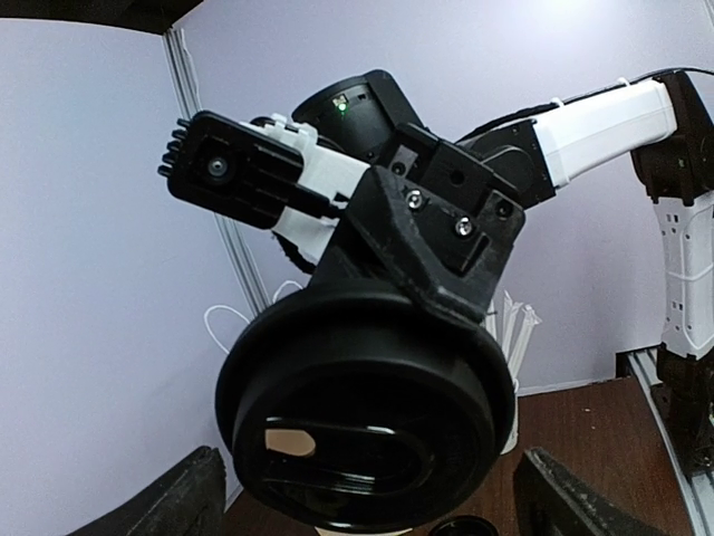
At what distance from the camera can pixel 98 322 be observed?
0.48 metres

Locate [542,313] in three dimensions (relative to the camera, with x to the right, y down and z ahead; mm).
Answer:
(321, 62, 633)

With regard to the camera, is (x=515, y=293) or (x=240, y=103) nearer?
(x=515, y=293)

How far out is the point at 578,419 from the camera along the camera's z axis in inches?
19.97

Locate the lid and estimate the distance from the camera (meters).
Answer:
(363, 414), 0.081 meters

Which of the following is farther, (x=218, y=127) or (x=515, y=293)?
(x=515, y=293)

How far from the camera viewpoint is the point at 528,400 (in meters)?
0.60

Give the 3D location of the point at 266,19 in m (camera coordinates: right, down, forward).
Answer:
(-0.204, -0.524, 0.617)

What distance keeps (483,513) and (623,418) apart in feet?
0.87

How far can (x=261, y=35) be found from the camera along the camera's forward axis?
24.83 inches

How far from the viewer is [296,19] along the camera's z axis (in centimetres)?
60.2

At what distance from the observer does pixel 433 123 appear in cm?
60.1

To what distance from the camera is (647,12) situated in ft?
1.34

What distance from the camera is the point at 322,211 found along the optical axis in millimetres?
161

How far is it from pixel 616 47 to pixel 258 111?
0.68 meters

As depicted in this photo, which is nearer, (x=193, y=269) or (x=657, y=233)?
(x=657, y=233)

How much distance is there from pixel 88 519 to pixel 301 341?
58.0 cm

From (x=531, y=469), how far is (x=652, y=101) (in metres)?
0.32
